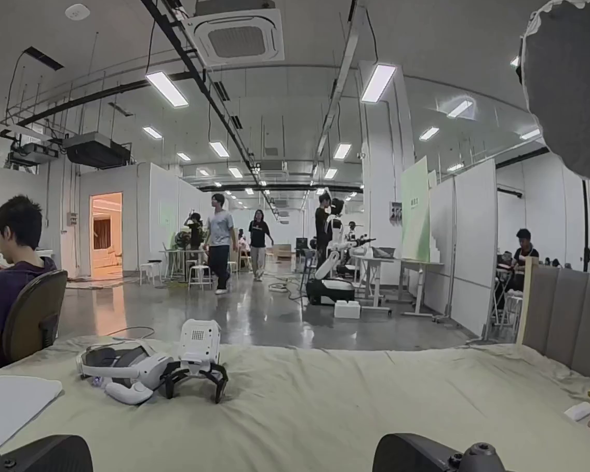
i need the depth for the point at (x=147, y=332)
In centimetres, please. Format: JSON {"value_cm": 249.9}
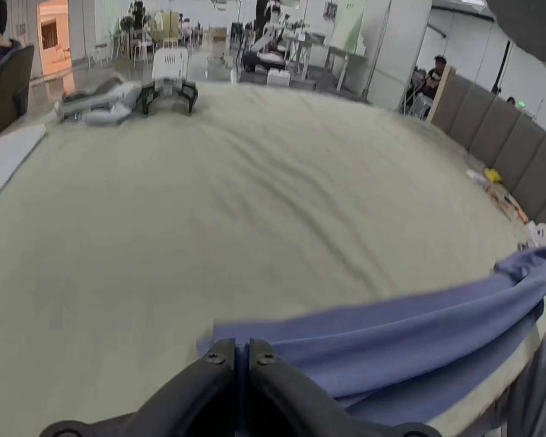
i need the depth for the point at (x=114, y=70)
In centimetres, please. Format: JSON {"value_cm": 335.4}
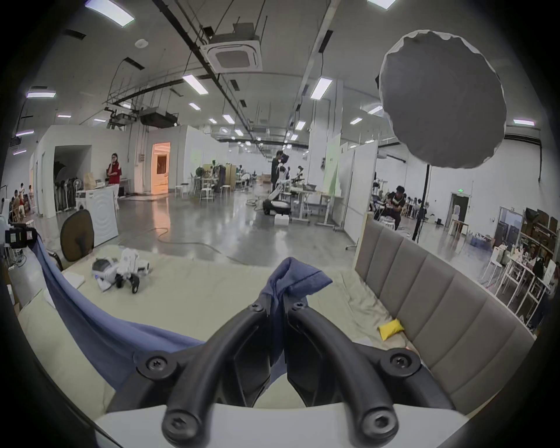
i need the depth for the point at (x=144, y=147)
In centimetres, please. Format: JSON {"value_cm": 510.9}
